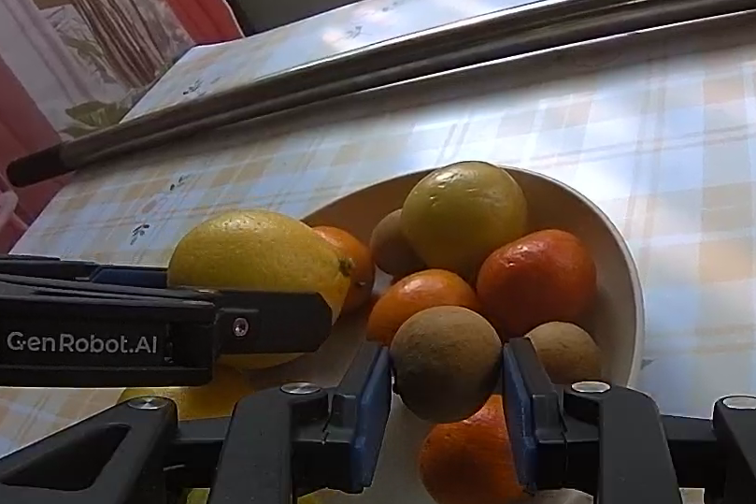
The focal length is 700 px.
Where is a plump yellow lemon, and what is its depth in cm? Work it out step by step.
Location: (464, 208)
Opposite edges: (418, 253), (509, 175)
Span in the image = √((509 − 418)² + (253 − 175)²) = 120 px
Actual span ≈ 4.3 cm
Distance from the camera = focal length × actual span ÷ span in the image = 700 × 4.3 ÷ 120 = 25.1 cm
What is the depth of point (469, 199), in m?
0.238
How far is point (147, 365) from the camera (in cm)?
16.1
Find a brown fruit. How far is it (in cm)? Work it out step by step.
Location: (443, 352)
Opposite edges: (445, 306), (445, 422)
Span in the image = 422 − 306 = 116 px
Actual span ≈ 2.3 cm
Distance from the camera = focal length × actual span ÷ span in the image = 700 × 2.3 ÷ 116 = 13.9 cm
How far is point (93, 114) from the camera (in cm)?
98.0
